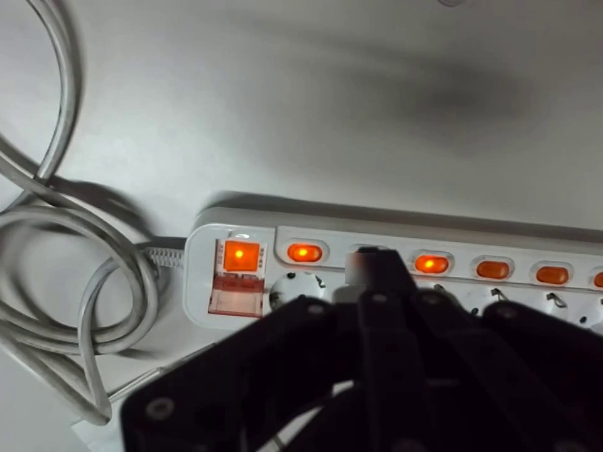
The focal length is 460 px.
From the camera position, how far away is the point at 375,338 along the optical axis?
10.2 centimetres

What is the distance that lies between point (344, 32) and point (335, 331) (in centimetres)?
22.0

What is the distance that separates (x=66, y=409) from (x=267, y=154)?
256 millimetres

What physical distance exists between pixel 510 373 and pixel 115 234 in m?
0.255

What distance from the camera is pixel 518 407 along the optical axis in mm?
79

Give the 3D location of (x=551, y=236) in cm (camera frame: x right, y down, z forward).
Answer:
(18.3, 0.8, 33.9)

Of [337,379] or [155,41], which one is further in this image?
[155,41]

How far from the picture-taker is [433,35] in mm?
288

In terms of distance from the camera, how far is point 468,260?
0.303m

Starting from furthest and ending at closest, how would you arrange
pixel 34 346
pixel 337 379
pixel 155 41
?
pixel 34 346
pixel 155 41
pixel 337 379

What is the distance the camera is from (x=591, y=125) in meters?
0.314

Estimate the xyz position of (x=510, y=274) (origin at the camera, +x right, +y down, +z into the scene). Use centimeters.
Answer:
(13.9, 3.2, 30.7)

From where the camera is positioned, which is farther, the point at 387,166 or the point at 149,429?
the point at 387,166

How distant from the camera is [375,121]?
0.304m

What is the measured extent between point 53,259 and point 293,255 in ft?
0.559

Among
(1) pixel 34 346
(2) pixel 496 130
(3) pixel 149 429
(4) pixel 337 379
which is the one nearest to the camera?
(3) pixel 149 429

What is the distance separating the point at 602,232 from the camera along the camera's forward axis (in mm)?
341

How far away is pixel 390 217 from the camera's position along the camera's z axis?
12.91 inches

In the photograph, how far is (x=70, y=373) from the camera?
0.343 meters

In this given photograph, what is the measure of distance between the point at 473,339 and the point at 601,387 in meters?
0.030

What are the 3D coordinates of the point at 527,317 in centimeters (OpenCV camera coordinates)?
(5.8, 2.4, 11.8)

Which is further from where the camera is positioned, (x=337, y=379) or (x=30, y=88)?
(x=30, y=88)

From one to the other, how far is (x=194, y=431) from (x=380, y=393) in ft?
0.115
